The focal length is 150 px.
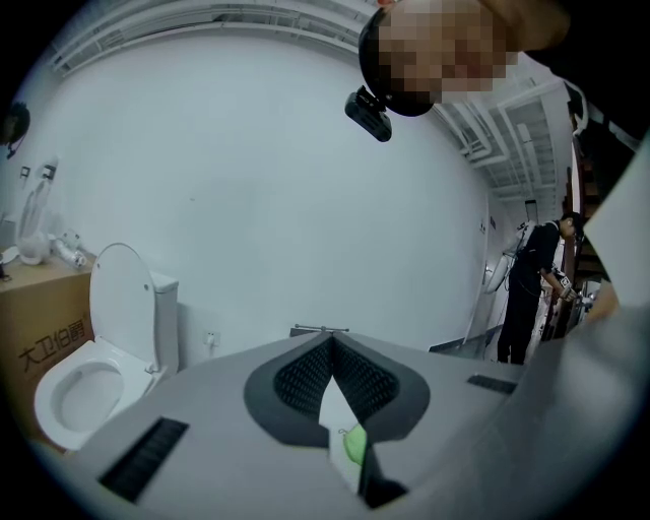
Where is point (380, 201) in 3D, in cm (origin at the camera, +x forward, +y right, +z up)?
(83.8, 30.5, 33.2)

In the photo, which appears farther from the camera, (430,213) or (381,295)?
(430,213)

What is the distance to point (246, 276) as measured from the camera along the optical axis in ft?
2.051

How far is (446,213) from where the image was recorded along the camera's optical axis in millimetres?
1098

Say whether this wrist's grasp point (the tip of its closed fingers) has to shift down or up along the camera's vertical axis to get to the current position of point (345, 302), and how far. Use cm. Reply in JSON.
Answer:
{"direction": "down", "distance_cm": 17.9}

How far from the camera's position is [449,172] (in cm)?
113.4

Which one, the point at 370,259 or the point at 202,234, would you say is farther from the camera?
the point at 370,259

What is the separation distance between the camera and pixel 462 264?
48.46 inches

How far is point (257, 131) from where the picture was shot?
0.592m

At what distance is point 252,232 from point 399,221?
2.726ft

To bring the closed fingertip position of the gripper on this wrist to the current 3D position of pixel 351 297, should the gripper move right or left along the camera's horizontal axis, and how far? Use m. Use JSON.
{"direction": "right", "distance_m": 0.119}

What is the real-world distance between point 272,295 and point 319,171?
0.645m

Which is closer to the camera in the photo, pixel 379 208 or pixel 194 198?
pixel 194 198

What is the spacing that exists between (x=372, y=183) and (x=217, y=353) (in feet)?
4.032

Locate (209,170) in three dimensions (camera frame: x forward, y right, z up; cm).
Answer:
(53.7, -53.9, 40.3)

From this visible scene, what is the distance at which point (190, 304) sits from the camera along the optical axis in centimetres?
54.1

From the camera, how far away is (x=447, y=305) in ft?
3.785

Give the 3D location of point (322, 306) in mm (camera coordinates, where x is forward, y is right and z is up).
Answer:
(749, -28, -241)

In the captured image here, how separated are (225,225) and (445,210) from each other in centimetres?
155.2

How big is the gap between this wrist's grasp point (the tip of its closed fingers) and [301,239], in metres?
0.619

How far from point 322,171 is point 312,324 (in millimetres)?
780

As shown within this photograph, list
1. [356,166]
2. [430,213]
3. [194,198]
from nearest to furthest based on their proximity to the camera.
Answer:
1. [194,198]
2. [356,166]
3. [430,213]

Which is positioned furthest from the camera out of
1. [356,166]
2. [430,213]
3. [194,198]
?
[430,213]

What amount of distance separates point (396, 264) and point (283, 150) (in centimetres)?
88.9

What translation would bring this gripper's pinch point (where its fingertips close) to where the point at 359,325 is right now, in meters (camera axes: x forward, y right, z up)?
(0.717, 0.169, -0.332)

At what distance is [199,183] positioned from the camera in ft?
1.731

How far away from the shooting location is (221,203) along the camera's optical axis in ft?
1.874
